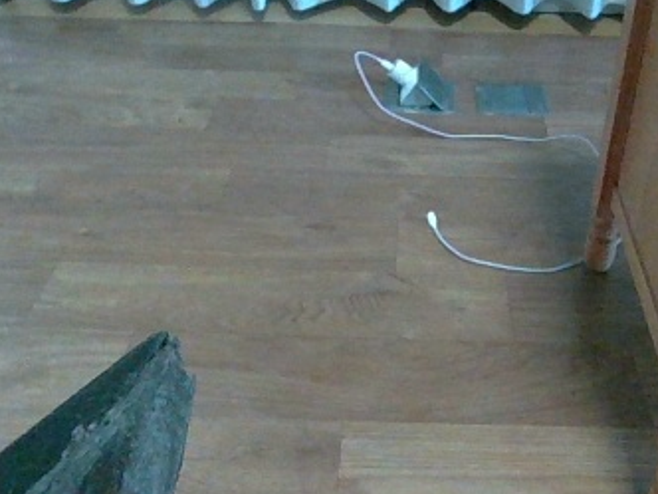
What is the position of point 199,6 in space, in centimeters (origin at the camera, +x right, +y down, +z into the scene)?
(-25.5, -47.8, 159.2)

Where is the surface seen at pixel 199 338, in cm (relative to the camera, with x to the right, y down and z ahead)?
(-13.9, 9.9, 89.7)

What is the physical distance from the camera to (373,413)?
797 mm

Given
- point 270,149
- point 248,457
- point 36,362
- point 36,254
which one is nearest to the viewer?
point 248,457

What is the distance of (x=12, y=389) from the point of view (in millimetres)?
854

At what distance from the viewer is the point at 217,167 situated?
116.3 centimetres

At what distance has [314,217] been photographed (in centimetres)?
106.4

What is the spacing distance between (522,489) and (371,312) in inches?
10.99

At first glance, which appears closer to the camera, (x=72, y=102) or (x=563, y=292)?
(x=563, y=292)

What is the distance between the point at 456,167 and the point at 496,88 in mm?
284

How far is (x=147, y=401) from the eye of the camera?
0.092 metres

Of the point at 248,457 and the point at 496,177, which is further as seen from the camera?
the point at 496,177

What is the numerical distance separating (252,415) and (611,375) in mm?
374

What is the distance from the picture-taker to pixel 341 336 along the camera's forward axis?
34.98 inches

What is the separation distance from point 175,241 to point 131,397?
3.149 ft

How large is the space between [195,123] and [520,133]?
0.512m

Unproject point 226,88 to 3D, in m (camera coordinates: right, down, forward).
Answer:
(-0.171, -0.271, 1.367)

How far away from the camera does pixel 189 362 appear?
2.849ft

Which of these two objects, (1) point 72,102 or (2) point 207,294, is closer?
(2) point 207,294

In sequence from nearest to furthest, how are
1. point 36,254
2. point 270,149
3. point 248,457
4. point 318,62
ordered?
point 248,457
point 36,254
point 270,149
point 318,62

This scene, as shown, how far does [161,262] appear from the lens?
1.002 meters

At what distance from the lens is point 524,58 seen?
4.775 feet

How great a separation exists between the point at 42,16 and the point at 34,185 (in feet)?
2.103
